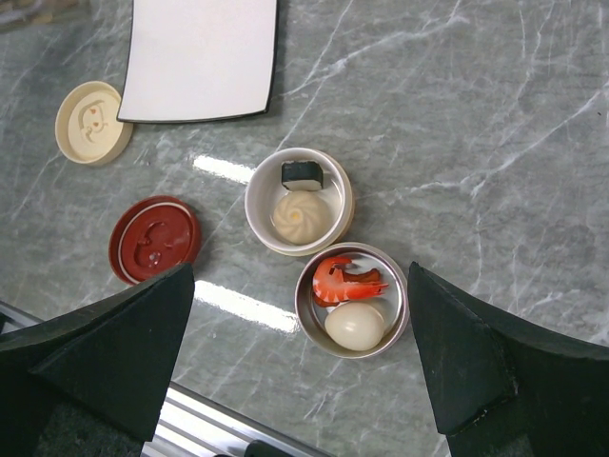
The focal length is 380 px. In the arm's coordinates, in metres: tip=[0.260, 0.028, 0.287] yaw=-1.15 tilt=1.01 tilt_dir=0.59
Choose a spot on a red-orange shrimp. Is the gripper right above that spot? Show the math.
Red-orange shrimp: pixel (328, 283)
Where the gripper would land: (370, 270)
Offset right in the picture ≈ -0.040 m
Offset up in the picture ≈ -0.013 m
Picture right, in the arm's axes = (cos(yaw), sin(yaw)) = (cos(-1.15), sin(-1.15)) = (0.408, -0.913)
Picture up, in the arm's axes = (-sin(yaw), cos(yaw)) = (0.913, 0.408)
Move = offset right × picture right + offset up × picture up = -0.040 × (0.408, -0.913) + (-0.013) × (0.913, 0.408) = (-0.028, 0.031) m
Goal = tip + move = (0.260, 0.028) + (-0.028, 0.031) = (0.232, 0.059) m
Distance to move = √((-0.028)² + 0.031²) = 0.042 m
Lined up (within 0.02 m)? 0.042 ≥ 0.02, so no
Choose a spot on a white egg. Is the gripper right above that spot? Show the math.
White egg: pixel (354, 327)
Where the gripper would land: (370, 270)
Offset right in the picture ≈ -0.014 m
Offset up in the picture ≈ -0.055 m
Picture right, in the arm's axes = (cos(yaw), sin(yaw)) = (cos(-1.15), sin(-1.15)) = (0.408, -0.913)
Picture up, in the arm's axes = (-sin(yaw), cos(yaw)) = (0.913, 0.408)
Move = offset right × picture right + offset up × picture up = -0.014 × (0.408, -0.913) + (-0.055) × (0.913, 0.408) = (-0.056, -0.010) m
Goal = tip + move = (0.260, 0.028) + (-0.056, -0.010) = (0.204, 0.018) m
Distance to move = √((-0.056)² + (-0.010)²) = 0.057 m
Lined up (within 0.02 m)? 0.057 ≥ 0.02, so no
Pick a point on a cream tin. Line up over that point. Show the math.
Cream tin: pixel (255, 204)
Where the gripper would land: (370, 270)
Offset right in the picture ≈ -0.123 m
Offset up in the picture ≈ 0.072 m
Picture right, in the arm's axes = (cos(yaw), sin(yaw)) = (cos(-1.15), sin(-1.15)) = (0.408, -0.913)
Picture up, in the arm's axes = (-sin(yaw), cos(yaw)) = (0.913, 0.408)
Move = offset right × picture right + offset up × picture up = -0.123 × (0.408, -0.913) + 0.072 × (0.913, 0.408) = (0.016, 0.142) m
Goal = tip + move = (0.260, 0.028) + (0.016, 0.142) = (0.276, 0.170) m
Distance to move = √(0.016² + 0.142²) = 0.143 m
Already lined up (within 0.02 m)? 0.143 ≥ 0.02, so no
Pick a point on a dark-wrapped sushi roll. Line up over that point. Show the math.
Dark-wrapped sushi roll: pixel (302, 173)
Where the gripper would land: (370, 270)
Offset right in the picture ≈ -0.066 m
Offset up in the picture ≈ 0.100 m
Picture right, in the arm's axes = (cos(yaw), sin(yaw)) = (cos(-1.15), sin(-1.15)) = (0.408, -0.913)
Picture up, in the arm's axes = (-sin(yaw), cos(yaw)) = (0.913, 0.408)
Move = offset right × picture right + offset up × picture up = -0.066 × (0.408, -0.913) + 0.100 × (0.913, 0.408) = (0.064, 0.101) m
Goal = tip + move = (0.260, 0.028) + (0.064, 0.101) = (0.324, 0.129) m
Distance to move = √(0.064² + 0.101²) = 0.120 m
Already lined up (within 0.02 m)? 0.120 ≥ 0.02, so no
